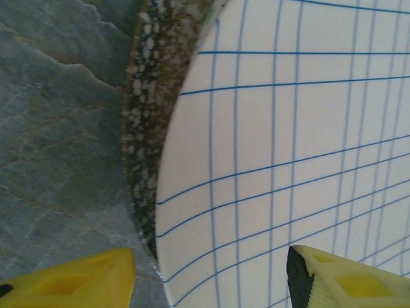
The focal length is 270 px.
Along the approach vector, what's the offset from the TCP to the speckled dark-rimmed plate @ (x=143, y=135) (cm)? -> 2.3
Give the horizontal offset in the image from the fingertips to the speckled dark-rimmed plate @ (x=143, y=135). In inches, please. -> left 1.0
